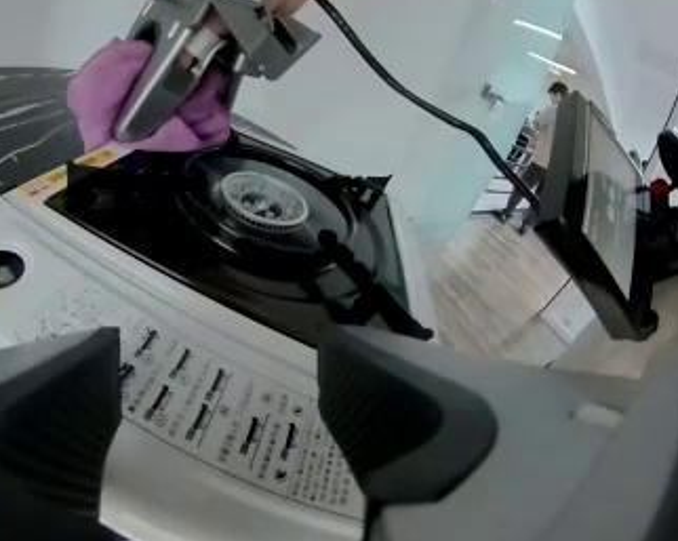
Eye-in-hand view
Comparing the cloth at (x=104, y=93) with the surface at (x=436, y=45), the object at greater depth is the surface at (x=436, y=45).
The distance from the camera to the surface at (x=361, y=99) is 1203 millimeters.
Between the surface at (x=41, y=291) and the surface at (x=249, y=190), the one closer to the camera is the surface at (x=41, y=291).
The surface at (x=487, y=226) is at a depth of 3247 millimeters.
